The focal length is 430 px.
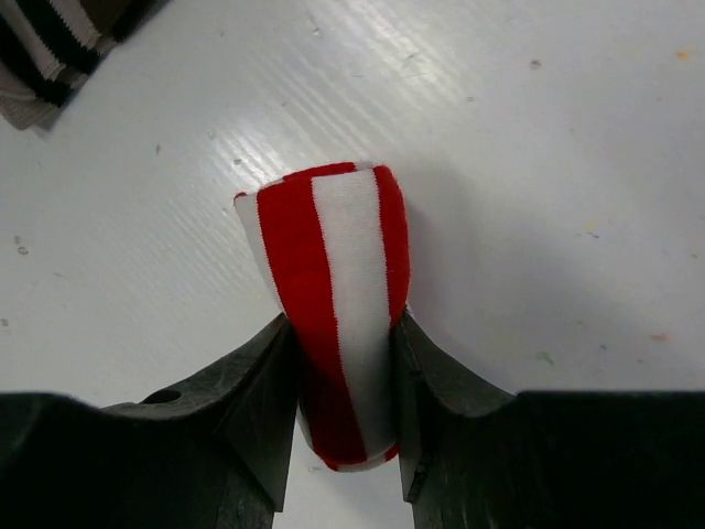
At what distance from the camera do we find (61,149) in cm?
17.6

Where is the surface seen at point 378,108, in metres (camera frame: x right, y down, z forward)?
(0.006, -0.054, 0.150)

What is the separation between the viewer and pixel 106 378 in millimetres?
196

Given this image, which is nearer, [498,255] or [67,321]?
[498,255]

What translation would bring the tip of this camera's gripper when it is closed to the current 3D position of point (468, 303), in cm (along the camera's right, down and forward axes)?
(4.5, -0.3, 1.0)

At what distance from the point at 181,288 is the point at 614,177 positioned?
6.58 inches

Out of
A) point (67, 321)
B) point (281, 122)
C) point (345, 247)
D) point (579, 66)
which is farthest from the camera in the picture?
point (67, 321)

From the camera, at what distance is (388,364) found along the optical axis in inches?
4.75

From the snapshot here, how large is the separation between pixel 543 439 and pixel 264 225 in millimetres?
91

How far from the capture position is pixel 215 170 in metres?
0.166

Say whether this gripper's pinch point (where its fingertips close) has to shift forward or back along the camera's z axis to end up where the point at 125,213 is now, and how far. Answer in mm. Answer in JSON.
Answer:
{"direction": "forward", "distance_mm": 27}

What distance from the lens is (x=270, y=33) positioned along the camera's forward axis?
0.152 metres

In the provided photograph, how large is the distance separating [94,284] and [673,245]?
8.87 inches

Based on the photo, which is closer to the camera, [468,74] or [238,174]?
[468,74]

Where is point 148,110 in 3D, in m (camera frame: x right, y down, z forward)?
(-0.082, -0.058, 0.166)

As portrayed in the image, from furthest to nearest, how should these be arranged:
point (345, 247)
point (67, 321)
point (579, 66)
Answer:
1. point (67, 321)
2. point (579, 66)
3. point (345, 247)

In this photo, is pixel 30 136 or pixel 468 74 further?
pixel 30 136

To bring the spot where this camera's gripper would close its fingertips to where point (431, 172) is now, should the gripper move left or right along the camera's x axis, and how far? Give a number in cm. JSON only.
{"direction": "right", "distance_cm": 3.0}

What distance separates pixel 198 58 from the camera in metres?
0.158

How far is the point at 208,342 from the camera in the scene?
7.18 inches

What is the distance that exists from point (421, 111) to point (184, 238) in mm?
104

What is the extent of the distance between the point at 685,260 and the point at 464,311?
75mm

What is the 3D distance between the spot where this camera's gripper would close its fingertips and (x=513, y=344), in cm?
6.4

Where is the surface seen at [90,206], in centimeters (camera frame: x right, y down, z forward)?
(-11.3, -2.3, 17.9)

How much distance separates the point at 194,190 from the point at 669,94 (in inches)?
6.59

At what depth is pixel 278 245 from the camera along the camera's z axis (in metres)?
0.111

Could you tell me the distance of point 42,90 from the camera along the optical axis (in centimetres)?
16.1
